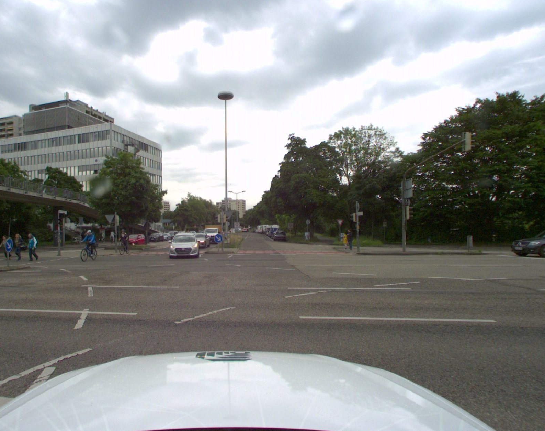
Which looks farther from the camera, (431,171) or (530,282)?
(431,171)

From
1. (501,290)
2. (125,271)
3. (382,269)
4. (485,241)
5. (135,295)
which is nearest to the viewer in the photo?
(135,295)

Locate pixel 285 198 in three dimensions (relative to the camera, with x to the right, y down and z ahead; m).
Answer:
(1.40, -2.40, 49.54)

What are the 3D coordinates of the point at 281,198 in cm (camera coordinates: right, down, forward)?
(71, -224, 4585)

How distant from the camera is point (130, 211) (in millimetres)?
28614

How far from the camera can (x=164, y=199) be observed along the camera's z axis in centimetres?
3309

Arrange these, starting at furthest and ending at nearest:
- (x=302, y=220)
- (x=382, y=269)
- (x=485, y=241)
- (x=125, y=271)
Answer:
(x=302, y=220), (x=485, y=241), (x=382, y=269), (x=125, y=271)

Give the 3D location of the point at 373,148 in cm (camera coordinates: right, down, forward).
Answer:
(1185, -800, 4378)

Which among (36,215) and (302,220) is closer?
(36,215)

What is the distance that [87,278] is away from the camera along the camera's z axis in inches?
384

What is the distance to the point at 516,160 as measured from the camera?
31.4 m

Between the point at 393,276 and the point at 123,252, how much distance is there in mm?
20598

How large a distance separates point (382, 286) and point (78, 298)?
716 centimetres

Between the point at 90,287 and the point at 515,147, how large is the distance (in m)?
36.0

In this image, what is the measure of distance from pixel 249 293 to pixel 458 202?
32734 millimetres

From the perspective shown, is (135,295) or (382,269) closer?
(135,295)

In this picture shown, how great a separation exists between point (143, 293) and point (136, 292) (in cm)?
32

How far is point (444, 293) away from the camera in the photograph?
803 cm

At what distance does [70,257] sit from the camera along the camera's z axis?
1965 cm

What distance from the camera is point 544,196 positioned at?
1214 inches

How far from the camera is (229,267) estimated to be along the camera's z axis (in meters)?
13.4

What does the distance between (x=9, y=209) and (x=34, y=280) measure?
3354cm

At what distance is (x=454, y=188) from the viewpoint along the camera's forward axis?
35988mm
